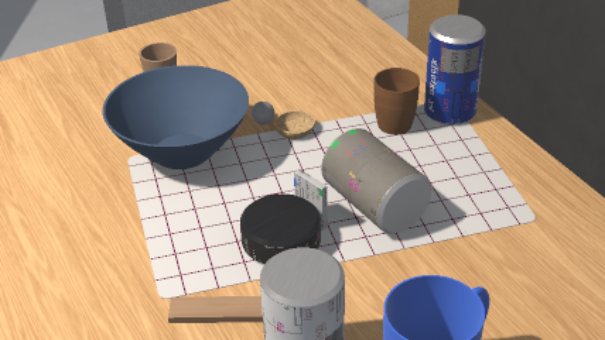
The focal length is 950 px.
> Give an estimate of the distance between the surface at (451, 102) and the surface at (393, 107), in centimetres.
8 cm
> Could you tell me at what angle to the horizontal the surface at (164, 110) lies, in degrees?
51°
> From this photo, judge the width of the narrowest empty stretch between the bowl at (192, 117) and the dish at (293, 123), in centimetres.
5 cm
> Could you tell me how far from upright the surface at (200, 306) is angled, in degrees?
90°
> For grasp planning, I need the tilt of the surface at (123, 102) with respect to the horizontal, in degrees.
59°
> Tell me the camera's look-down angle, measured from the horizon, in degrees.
38°
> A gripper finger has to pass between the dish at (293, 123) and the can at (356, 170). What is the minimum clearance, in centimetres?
9 cm
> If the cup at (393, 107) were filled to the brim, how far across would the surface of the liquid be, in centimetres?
5 cm
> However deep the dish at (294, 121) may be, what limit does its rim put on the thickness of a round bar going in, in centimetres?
4 cm
